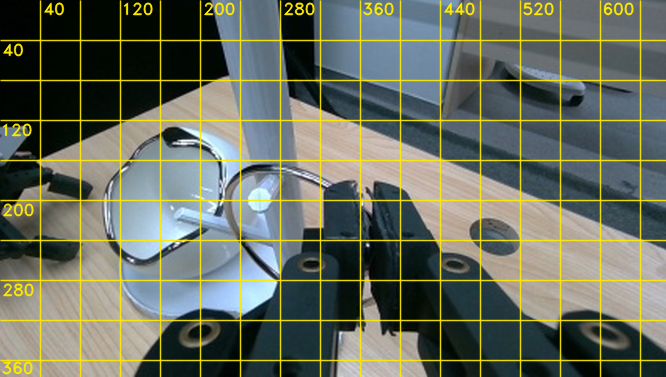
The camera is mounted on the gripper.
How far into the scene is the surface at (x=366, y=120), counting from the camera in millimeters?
Roughly 1689 millimeters.
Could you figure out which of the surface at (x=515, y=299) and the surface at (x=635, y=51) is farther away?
The surface at (x=635, y=51).
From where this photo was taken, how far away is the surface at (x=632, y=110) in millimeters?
Roughly 1630 millimeters.
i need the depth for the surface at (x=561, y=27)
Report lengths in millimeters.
Roughly 1150 millimeters.
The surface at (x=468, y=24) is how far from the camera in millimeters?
Roughly 1323 millimeters.
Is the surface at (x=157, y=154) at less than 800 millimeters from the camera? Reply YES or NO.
YES.
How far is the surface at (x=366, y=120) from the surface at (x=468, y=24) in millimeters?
Roughly 597 millimeters.
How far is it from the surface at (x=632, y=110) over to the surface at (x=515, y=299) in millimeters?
Roughly 1901 millimeters.
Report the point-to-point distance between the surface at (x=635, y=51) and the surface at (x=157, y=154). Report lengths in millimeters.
Roughly 1405 millimeters.
